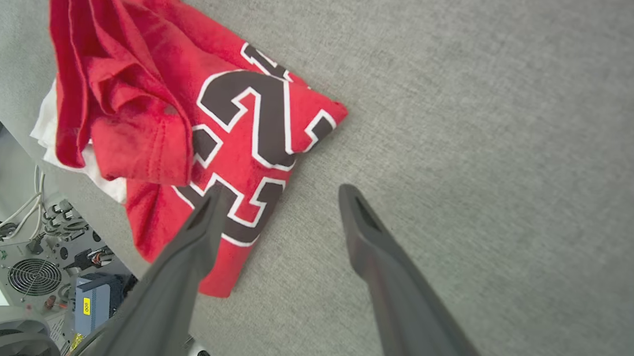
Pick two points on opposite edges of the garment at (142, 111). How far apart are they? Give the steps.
Physical size ≈ 14.5 cm
Opposite edges: (54, 49), (275, 204)
Size in the image = √((275 − 54)² + (204 − 49)²) = 270 px
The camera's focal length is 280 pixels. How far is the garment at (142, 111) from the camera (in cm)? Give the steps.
Distance = focal length × physical size ÷ size in the image = 280 × 14.5 ÷ 270 = 15.0 cm
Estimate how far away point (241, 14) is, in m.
0.177
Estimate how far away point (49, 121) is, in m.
0.225
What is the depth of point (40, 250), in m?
0.807
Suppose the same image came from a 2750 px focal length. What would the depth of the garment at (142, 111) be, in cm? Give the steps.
Distance = focal length × physical size ÷ size in the image = 2750 × 14.5 ÷ 270 = 147.7 cm
